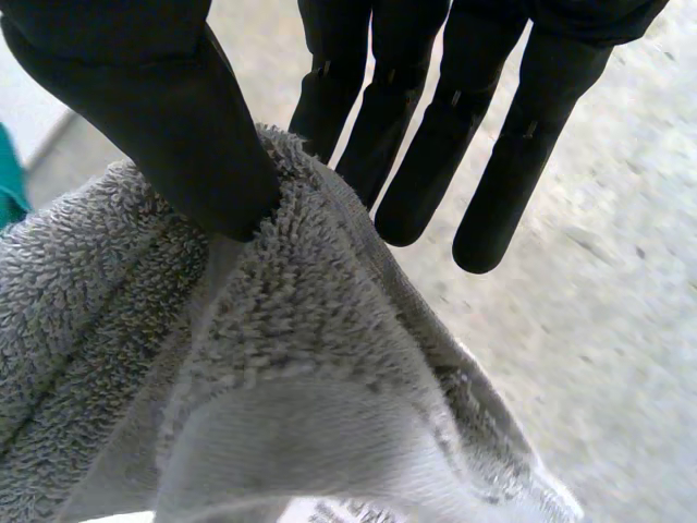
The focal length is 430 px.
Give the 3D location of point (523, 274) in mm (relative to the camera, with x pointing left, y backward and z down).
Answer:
(-238, -571, 21)

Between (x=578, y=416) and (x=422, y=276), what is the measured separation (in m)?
0.27

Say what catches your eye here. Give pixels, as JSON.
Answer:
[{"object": "white label", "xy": [327, 510]}]

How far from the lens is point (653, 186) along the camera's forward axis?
52.8cm

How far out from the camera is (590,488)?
1.733 ft

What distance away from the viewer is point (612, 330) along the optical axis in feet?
1.76

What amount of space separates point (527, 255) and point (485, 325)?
10.9 centimetres

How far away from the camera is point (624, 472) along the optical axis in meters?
0.52

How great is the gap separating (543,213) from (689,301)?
0.646ft

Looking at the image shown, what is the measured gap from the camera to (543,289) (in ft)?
1.85

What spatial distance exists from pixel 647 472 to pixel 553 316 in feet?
0.69

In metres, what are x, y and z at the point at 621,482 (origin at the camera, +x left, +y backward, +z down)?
(-0.338, -0.519, 0.274)

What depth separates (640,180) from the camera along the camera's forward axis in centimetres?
53.2

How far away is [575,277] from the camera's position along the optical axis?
553mm

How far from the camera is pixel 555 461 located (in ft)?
1.77
